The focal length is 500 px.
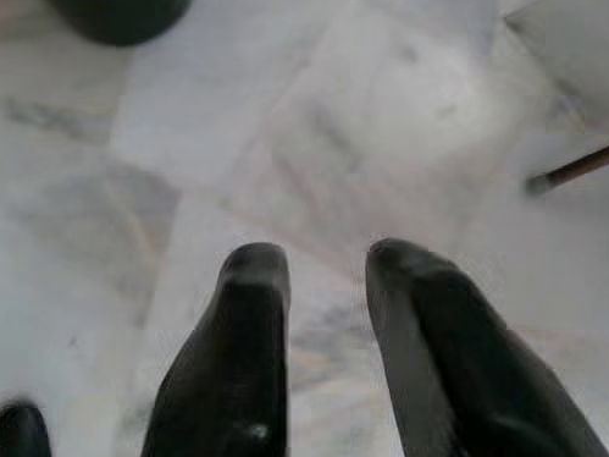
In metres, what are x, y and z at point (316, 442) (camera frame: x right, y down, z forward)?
(0.015, 0.274, 0.633)

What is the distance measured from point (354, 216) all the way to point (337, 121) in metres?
0.14

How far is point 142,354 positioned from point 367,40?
554mm

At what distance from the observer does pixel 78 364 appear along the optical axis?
0.64m

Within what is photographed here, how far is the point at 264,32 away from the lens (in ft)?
2.48

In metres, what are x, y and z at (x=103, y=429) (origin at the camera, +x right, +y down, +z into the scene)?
(-0.263, 0.263, 0.628)

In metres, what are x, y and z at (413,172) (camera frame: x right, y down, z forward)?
(0.151, -0.078, 0.701)

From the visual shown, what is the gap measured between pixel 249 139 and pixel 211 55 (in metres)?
0.16

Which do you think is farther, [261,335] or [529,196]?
[529,196]

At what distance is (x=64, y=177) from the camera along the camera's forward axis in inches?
27.57

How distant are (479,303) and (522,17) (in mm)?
849

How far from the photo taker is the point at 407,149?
707 mm

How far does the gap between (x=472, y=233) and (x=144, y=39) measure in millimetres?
576

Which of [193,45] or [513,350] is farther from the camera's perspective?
[193,45]

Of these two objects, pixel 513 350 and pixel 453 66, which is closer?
pixel 513 350

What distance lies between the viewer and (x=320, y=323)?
2.172 feet

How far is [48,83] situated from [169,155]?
0.861 feet

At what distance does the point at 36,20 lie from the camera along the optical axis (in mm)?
808

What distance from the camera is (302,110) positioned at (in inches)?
28.28

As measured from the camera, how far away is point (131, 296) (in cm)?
65.9

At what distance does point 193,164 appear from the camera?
70.0 centimetres
